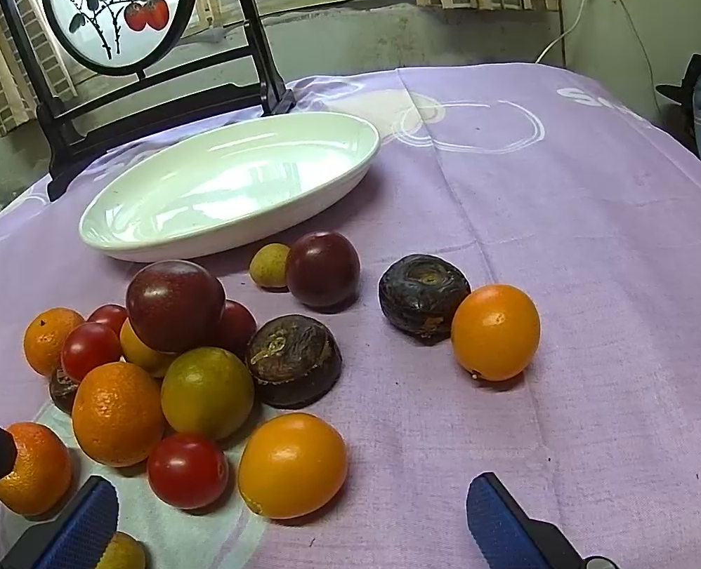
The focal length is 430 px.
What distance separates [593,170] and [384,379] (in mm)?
257

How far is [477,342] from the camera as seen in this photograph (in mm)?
163

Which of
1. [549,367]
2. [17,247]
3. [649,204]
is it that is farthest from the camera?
[17,247]

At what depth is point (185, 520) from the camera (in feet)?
0.452

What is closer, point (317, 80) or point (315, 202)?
point (315, 202)

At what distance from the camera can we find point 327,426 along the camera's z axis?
0.447 feet

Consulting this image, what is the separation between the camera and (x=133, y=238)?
32.1 cm

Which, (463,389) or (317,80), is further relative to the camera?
(317,80)

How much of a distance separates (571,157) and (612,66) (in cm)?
98.6

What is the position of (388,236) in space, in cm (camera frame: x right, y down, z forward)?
(2.4, -3.1, 27.2)

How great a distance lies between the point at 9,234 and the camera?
43.6 centimetres

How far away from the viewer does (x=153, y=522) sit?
13.7cm

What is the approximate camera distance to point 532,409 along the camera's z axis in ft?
0.519

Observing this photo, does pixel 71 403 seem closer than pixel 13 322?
Yes

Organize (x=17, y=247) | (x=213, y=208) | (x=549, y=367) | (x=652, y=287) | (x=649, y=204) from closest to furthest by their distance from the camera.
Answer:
(x=549, y=367) < (x=652, y=287) < (x=649, y=204) < (x=213, y=208) < (x=17, y=247)

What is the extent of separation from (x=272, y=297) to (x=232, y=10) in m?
1.077

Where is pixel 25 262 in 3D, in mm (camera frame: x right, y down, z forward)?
(-332, -38, 358)

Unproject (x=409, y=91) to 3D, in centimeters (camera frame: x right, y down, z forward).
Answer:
(7.6, -23.8, 49.2)

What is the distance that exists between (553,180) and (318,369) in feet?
0.772

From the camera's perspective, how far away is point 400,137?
1.277 ft

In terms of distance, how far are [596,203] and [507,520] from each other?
0.254 metres

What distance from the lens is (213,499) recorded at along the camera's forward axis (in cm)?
13.5

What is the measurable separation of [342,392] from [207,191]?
0.858ft
